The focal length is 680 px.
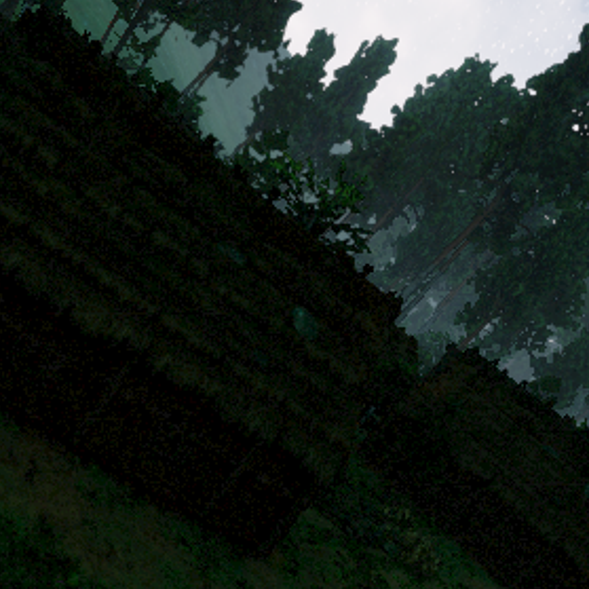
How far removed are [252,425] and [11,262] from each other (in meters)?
6.82

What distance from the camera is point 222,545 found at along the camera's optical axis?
55.4 ft

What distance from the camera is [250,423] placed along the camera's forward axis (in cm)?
1676

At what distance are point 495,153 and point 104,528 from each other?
79.0 metres

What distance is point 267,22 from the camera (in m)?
83.5

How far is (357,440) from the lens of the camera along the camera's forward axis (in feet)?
124

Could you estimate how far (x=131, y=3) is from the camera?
75441mm

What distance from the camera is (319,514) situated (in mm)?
25297

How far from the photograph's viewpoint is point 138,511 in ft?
51.0

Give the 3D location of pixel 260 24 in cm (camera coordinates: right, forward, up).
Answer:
(-431, 8377, 2978)

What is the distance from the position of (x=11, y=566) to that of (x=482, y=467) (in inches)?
1031

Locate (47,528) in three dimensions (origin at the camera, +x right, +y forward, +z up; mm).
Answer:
(-4899, 12448, -4658)

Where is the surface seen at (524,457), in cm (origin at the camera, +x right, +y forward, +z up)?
(1134, 3349, -832)

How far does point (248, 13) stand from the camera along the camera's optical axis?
84.3 m

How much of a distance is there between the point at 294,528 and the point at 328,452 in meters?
5.51

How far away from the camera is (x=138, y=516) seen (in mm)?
15349
